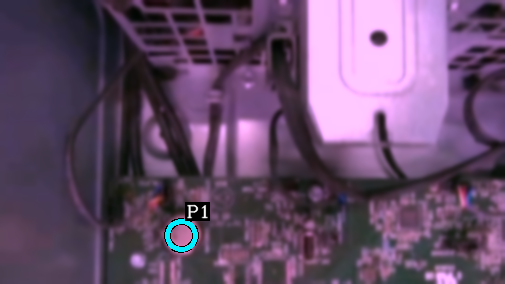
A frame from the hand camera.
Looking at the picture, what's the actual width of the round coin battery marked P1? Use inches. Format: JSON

{"estimate_in": 0.8}

